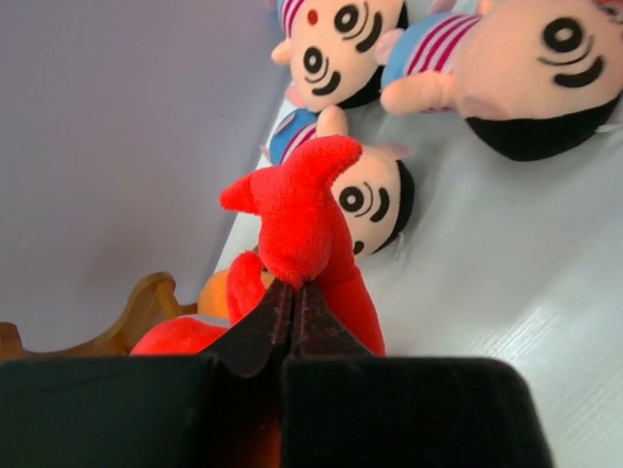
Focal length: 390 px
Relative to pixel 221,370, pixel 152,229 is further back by 44.4 centimetres.
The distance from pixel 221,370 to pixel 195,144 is 44.6 centimetres.
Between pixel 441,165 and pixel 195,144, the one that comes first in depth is pixel 441,165.
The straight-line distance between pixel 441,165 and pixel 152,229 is 34.4 centimetres.
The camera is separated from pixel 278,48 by 40.5 centimetres.
